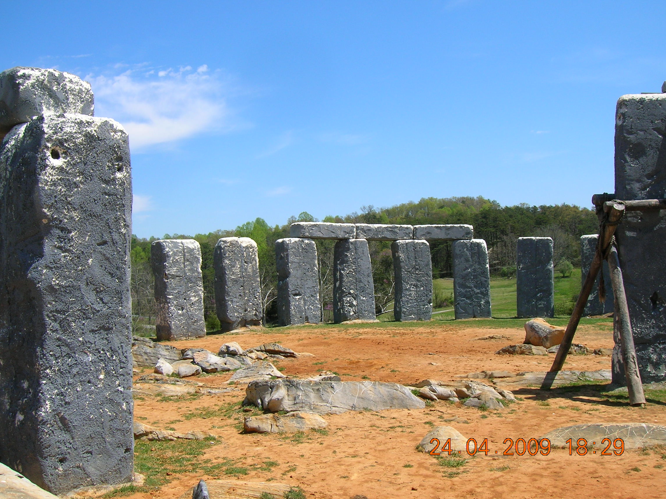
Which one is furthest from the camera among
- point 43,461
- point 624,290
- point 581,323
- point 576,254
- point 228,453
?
point 576,254

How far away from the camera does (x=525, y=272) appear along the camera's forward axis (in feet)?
49.8

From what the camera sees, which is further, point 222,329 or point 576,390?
point 222,329

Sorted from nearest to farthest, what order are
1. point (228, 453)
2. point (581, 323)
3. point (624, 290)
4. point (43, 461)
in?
point (43, 461), point (228, 453), point (624, 290), point (581, 323)

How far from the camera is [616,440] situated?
4507 mm

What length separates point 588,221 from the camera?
116ft

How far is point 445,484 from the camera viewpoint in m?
3.91

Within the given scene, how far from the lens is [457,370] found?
26.4 feet

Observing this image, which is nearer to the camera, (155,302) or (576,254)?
(155,302)

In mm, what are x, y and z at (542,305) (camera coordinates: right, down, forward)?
(5454, 1471, 14991)

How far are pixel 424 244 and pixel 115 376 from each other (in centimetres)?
1246

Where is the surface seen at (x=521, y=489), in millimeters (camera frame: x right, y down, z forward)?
(1233, 1574, 3767)

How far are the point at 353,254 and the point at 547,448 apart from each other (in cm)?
1056

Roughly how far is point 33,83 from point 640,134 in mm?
5829

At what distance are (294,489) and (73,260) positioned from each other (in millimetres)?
2020

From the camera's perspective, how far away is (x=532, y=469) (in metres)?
4.12

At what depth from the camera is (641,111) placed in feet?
20.5

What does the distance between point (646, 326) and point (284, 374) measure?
14.8ft

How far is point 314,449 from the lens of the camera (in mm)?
4762

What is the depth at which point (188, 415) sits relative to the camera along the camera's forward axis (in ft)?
19.7

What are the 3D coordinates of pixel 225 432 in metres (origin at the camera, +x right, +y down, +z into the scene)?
(-1.00, 1.69, 5.32)

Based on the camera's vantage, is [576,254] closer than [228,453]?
No

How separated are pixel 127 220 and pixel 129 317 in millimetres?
641
